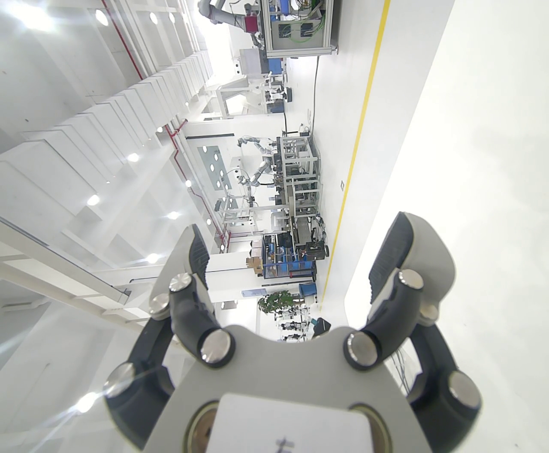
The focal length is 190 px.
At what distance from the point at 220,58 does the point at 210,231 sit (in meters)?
5.379

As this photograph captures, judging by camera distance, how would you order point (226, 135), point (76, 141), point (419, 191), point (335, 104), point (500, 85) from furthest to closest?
1. point (226, 135)
2. point (76, 141)
3. point (335, 104)
4. point (419, 191)
5. point (500, 85)

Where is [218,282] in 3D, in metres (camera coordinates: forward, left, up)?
(5.800, 2.212, -2.166)

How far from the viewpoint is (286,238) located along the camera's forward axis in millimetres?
5323

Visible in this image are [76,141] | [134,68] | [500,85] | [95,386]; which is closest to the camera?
[500,85]

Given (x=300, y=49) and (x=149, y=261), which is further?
(x=149, y=261)

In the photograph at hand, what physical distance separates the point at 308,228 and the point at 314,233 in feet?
0.871

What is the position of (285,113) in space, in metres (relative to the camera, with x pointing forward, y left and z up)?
(5.649, 0.181, 2.933)

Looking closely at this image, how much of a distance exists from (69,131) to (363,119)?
14.973ft

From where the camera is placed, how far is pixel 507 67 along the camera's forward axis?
179mm

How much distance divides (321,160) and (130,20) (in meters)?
4.814

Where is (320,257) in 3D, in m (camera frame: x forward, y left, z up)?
(4.394, -0.677, -1.050)

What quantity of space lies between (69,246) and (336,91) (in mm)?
5386

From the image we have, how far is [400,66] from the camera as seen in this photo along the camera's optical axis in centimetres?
142.2

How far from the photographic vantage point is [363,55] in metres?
1.939

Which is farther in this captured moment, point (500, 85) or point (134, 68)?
point (134, 68)

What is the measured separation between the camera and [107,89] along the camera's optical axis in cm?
391.1

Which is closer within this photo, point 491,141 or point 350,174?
point 491,141

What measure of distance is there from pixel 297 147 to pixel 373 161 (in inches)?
110.47

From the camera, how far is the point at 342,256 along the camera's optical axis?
316.7cm

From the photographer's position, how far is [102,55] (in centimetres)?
374.2

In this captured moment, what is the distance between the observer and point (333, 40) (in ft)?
8.764

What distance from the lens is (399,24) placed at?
1.406 metres
